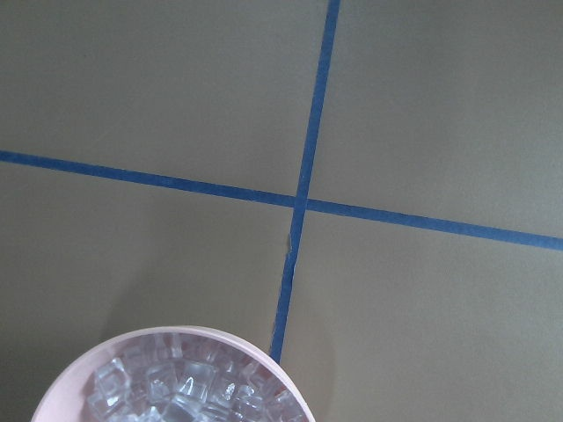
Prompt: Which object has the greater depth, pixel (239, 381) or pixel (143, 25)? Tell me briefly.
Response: For pixel (239, 381) versus pixel (143, 25), the deeper object is pixel (143, 25).

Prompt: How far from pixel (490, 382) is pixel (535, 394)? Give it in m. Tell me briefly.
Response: The 3D distance between pixel (535, 394) and pixel (490, 382) comes to 0.038 m.

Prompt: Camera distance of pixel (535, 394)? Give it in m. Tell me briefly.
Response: The distance from the camera to pixel (535, 394) is 0.339 m.

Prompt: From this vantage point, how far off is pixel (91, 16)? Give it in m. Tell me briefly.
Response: Pixel (91, 16) has a depth from the camera of 0.379 m.

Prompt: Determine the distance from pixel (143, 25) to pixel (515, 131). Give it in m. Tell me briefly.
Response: Measured in 3D, the distance from pixel (143, 25) to pixel (515, 131) is 0.345 m.

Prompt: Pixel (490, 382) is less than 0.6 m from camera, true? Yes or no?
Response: yes

